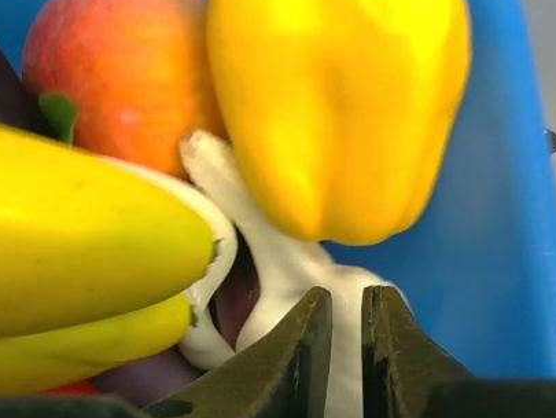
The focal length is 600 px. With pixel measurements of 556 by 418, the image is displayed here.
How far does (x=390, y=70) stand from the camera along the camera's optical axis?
0.138m

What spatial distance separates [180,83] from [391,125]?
0.059 meters

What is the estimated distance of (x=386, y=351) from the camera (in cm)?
9.5

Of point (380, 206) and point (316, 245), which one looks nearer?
point (380, 206)

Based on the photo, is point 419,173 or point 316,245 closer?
point 419,173

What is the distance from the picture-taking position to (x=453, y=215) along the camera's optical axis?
180mm

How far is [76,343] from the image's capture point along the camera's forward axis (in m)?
0.119

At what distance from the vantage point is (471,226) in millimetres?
174

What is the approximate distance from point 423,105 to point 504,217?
50mm

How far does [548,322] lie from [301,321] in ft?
0.250

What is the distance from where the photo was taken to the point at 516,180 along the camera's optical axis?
0.546 feet

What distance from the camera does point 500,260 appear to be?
0.164 metres

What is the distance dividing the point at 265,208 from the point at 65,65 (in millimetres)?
65

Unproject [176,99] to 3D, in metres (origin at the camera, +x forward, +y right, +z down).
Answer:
(0.165, -0.026, -0.029)

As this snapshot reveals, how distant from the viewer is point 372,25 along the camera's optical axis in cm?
13.8

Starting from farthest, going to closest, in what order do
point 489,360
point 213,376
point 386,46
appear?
point 489,360, point 386,46, point 213,376

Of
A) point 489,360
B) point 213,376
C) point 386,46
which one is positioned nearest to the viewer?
point 213,376

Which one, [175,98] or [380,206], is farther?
[175,98]

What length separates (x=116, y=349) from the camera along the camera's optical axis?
0.413 ft

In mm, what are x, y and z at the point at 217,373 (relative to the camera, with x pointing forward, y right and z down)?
(91, -9, 25)

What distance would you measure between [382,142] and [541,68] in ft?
0.821

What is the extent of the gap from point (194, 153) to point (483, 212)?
0.279 ft

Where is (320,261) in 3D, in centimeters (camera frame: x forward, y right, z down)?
(17.0, 1.3, 1.5)
